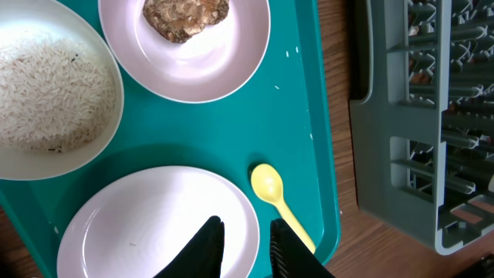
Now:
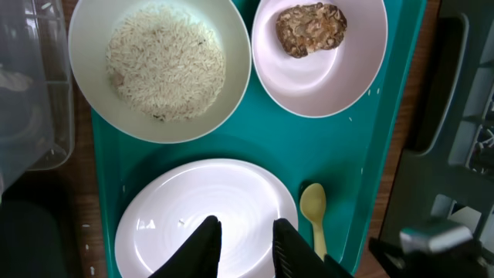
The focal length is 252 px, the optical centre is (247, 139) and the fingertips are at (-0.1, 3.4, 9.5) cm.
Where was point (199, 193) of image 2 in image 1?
[138, 211]
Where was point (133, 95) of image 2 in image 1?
[14, 135]
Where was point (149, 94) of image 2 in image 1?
[32, 129]
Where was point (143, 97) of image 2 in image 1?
[26, 135]
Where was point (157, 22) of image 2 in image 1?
[15, 51]
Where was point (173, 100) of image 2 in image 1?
[60, 128]
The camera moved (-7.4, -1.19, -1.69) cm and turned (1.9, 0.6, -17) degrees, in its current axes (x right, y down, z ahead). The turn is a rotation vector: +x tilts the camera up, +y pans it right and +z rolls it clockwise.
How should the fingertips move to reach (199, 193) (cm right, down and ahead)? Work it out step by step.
Match in image 1: (138, 211)
Lens distortion: small
With the camera's turn undone = (138, 211) rotated by (-1.9, -0.6, 17) degrees = (116, 184)
Parallax in x = 116 − 199 = -83 px
Pixels from centre = 116 − 247 = -131 px
Depth = (focal length × move right − pixels from centre × move ahead) ÷ parallax = (252 × (-7.4) − (-131) × (-1.69)) ÷ (-83) = (-1864.8 − 221.39) ÷ (-83) = -2086.19 ÷ (-83) = 25.1 cm
Right of the camera = (x − centre x) × depth ÷ focal length = (199 − 247) × 25.1 ÷ 252 = -4.8 cm
Down from the camera = (y − centre y) × depth ÷ focal length = (193 − 139) × 25.1 ÷ 252 = 5.4 cm
From the fingertips = (right, down, depth) − fingertips = (-4.8, 5.4, 25.1) − (-0.1, 3.4, 9.5) = (-4.7, 2.0, 15.6) cm
Is that point where the fingertips would close? no
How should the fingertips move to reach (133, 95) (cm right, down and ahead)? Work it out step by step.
Match in image 1: (14, 135)
Lens distortion: small
With the camera's turn undone = (14, 135) rotated by (-1.9, -0.6, 17) degrees = (20, 75)
Parallax in x = 20 − 133 = -113 px
Pixels from centre = 20 − 247 = -227 px
Depth = (focal length × move right − pixels from centre × move ahead) ÷ parallax = (252 × (-7.4) − (-227) × (-1.69)) ÷ (-113) = (-1864.8 − 383.63) ÷ (-113) = -2248.43 ÷ (-113) = 19.9 cm
Right of the camera = (x − centre x) × depth ÷ focal length = (133 − 247) × 19.9 ÷ 252 = -9.0 cm
Down from the camera = (y − centre y) × depth ÷ focal length = (95 − 139) × 19.9 ÷ 252 = -3.5 cm
From the fingertips = (right, down, depth) − fingertips = (-9.0, -3.5, 19.9) − (-0.1, 3.4, 9.5) = (-8.9, -6.9, 10.4) cm
Is that point where the fingertips would close? no
